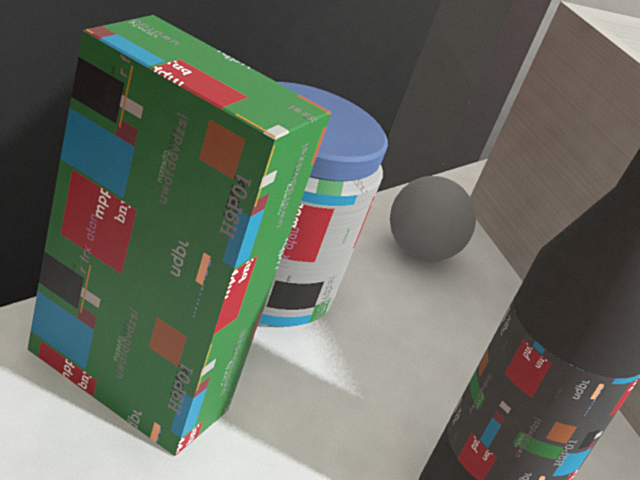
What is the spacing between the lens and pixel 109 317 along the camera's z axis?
0.394m

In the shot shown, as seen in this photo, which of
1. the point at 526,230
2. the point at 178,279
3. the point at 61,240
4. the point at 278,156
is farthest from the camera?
the point at 526,230

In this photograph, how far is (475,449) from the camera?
1.284 ft

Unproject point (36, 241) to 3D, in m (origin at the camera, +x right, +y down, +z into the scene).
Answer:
(-0.296, 0.002, 0.937)

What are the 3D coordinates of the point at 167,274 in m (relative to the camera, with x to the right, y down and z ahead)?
(-0.062, 0.014, 0.368)

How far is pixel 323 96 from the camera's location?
0.501 m

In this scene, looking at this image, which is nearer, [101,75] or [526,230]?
[101,75]

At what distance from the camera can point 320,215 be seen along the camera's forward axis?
45.8cm

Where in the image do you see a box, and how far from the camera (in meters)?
[168, 224], 0.358 meters

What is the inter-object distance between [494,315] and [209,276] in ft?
0.914

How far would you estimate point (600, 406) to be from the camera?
363 mm

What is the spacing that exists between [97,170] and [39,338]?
4.03 inches

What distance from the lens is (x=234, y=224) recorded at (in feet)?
1.119

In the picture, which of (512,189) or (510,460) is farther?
(512,189)

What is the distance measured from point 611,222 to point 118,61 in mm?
197

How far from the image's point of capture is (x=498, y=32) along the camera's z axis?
436.6 cm

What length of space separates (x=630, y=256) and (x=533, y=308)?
0.044 meters

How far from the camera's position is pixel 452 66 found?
3.739 meters
